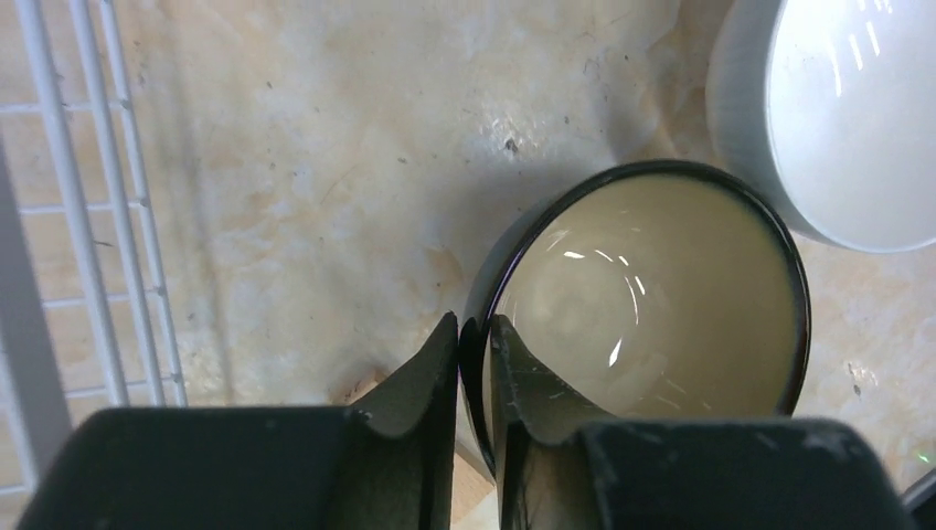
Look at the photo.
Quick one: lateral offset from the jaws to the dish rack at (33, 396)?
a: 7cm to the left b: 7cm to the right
a: 7cm to the left
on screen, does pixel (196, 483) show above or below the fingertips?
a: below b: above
a: below
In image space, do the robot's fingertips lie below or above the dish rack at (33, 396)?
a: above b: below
a: above
